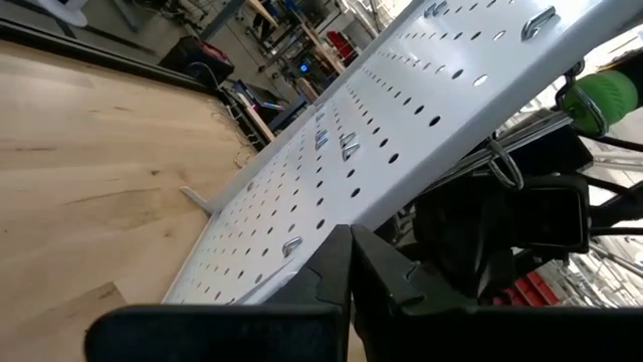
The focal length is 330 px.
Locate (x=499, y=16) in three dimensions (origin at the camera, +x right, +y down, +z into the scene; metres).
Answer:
(0.102, -0.096, 0.186)

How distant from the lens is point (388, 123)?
0.204 m

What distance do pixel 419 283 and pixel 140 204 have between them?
41.0 centimetres

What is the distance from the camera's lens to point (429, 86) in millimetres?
192

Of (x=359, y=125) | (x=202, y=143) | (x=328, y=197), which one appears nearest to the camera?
(x=328, y=197)

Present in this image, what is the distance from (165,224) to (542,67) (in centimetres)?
41.3

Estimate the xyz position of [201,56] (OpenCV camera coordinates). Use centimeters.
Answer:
(-88.6, -91.8, 234.6)

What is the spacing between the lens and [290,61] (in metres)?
4.367

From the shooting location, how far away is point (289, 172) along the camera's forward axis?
1.025 feet

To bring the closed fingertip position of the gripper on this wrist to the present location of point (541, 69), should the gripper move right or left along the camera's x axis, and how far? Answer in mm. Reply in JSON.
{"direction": "right", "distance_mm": 78}

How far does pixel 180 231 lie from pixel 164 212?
0.106 feet

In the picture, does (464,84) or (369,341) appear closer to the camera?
(369,341)

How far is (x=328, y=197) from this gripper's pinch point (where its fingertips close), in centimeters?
9.0

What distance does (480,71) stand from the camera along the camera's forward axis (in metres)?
0.159

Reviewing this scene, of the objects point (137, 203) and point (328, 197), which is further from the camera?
point (137, 203)

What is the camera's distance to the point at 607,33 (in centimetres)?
12.6

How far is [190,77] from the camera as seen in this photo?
731 mm

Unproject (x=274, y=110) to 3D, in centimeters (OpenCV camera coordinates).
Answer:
(-33.2, -49.9, 221.0)

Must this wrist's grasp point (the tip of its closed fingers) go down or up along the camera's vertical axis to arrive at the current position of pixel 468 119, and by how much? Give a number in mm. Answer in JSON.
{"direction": "up", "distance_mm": 47}

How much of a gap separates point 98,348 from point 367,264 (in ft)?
0.186

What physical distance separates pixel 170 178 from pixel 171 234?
0.344ft

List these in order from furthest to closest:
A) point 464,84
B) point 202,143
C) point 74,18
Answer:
point 74,18
point 202,143
point 464,84

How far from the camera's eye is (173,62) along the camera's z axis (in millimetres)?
2328

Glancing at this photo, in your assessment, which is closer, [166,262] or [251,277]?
[251,277]

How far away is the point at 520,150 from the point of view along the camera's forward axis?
27.7cm

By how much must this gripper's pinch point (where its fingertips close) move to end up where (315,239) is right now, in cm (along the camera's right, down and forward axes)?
(-1.4, 1.0, 6.0)

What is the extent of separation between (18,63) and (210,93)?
427 mm
